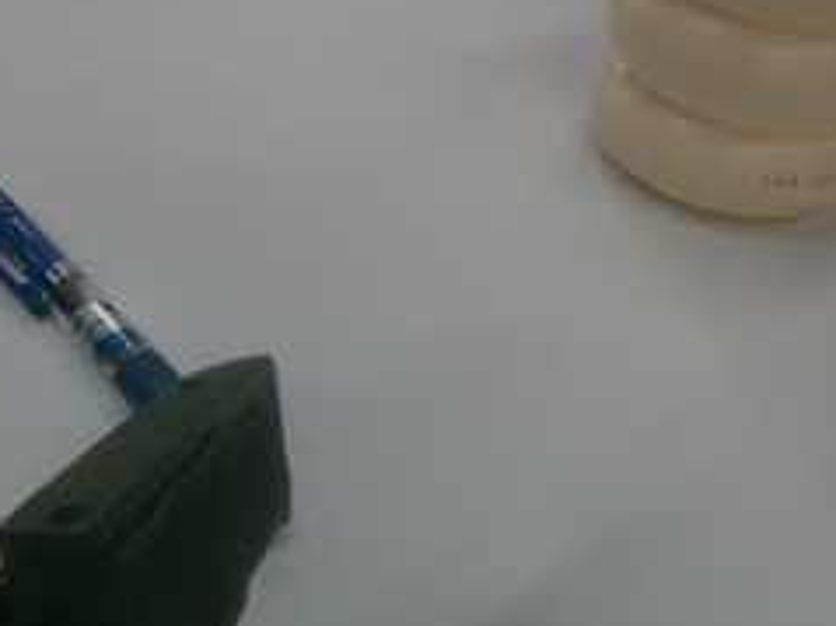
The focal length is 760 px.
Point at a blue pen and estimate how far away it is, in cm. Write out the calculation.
Location: (5, 236)
Opposite edges: (33, 314), (79, 270)
Apparent span = √((79 - 33)² + (314 - 270)²) = 64 px
Actual span ≈ 1.5 cm
Distance = focal length · actual span / apparent span = 760 · 1.5 / 64 = 17.8 cm
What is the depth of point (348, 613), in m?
0.147
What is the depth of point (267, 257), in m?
0.217
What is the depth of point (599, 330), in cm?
21.1
